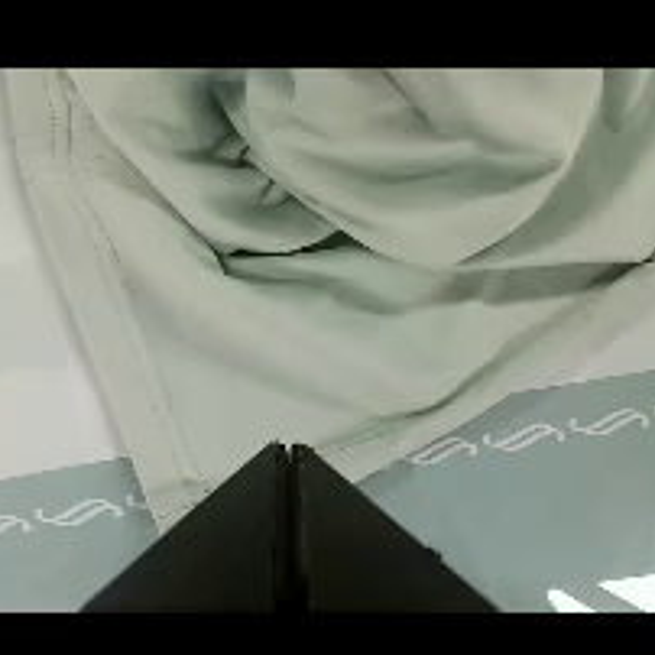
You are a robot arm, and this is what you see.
Q1. Estimate the distance between the camera and the surface at [530, 432]. (in millimeters)
A1. 307 mm

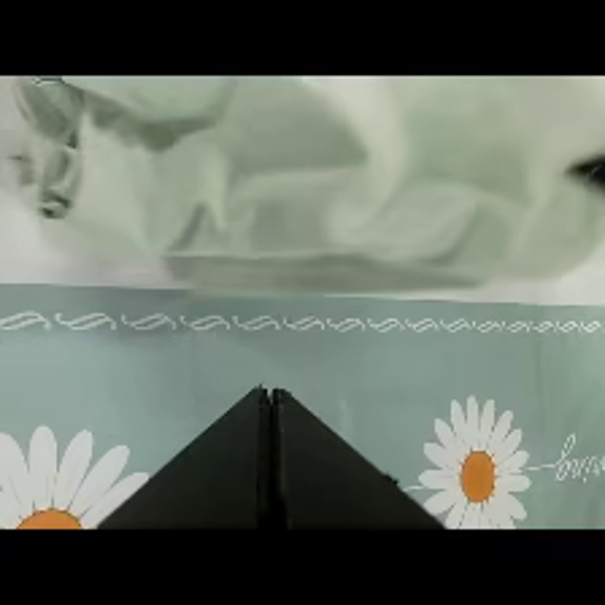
Q2. Estimate the distance between the camera and the surface at [28, 122]. (in millimeters)
A2. 331 mm

